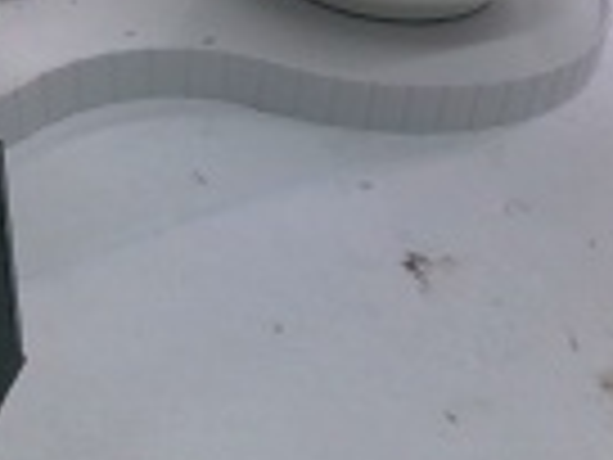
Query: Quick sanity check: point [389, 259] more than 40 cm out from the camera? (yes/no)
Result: No.
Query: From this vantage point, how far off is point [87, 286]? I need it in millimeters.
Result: 211 mm.
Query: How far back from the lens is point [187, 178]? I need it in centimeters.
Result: 24.5 cm.
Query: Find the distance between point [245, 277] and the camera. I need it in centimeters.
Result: 22.0 cm.
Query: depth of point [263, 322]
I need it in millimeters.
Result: 210 mm.
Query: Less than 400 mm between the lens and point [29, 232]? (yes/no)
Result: Yes.
